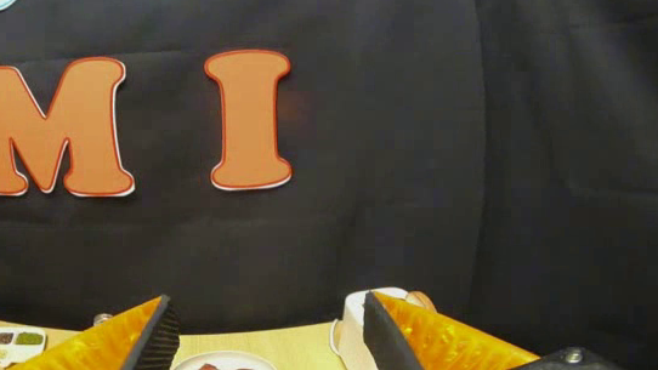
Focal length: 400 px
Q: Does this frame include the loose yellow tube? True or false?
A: false
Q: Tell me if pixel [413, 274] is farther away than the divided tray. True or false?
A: true
